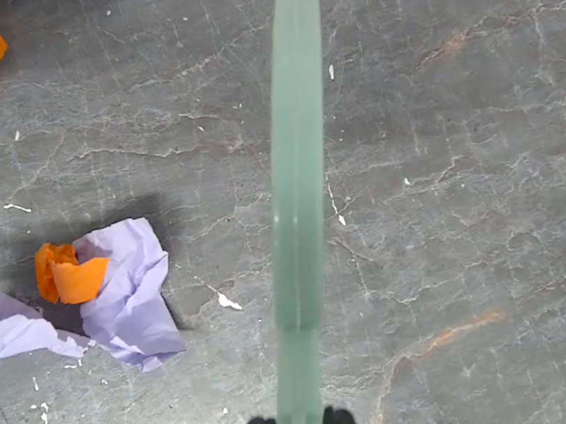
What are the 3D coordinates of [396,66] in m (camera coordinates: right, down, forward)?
(0.074, -0.090, 0.297)

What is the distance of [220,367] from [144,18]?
206 millimetres

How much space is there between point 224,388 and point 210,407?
13mm

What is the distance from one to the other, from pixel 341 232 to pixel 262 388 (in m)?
0.100

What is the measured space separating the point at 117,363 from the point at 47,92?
0.516ft

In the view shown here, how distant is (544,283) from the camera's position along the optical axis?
303 mm

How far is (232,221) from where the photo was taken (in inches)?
11.39

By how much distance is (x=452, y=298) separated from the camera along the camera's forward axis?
0.299 m

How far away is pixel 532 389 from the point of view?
0.993 feet

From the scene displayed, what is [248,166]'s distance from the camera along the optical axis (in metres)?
0.290

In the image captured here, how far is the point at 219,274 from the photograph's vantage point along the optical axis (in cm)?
28.9

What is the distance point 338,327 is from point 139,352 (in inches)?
4.65

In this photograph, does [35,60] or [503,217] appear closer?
[35,60]

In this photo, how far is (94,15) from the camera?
0.283 meters

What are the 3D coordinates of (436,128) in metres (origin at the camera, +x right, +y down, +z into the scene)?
(0.100, -0.052, 0.298)

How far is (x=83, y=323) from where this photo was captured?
0.920 ft

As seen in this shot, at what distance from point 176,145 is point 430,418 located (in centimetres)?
22.3

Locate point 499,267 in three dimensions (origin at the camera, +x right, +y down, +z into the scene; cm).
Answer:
(14.0, 3.3, 30.1)

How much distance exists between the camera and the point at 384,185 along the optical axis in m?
0.296

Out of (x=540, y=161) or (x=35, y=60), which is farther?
(x=540, y=161)
